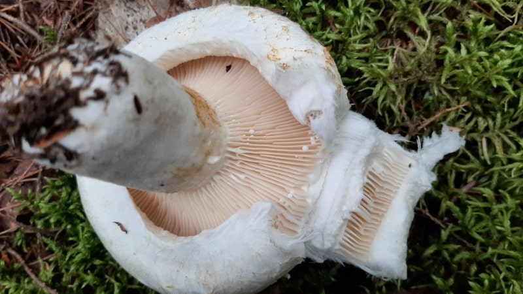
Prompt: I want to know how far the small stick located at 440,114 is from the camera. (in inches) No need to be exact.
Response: 11 inches

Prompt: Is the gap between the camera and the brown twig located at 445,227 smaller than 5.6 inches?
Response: No

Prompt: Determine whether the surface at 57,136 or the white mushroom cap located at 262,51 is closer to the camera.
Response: The surface at 57,136

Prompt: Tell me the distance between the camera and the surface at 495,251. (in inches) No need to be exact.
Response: 10 inches

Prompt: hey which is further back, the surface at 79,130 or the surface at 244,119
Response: The surface at 244,119

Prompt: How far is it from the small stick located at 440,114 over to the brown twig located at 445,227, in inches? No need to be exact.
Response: 2 inches

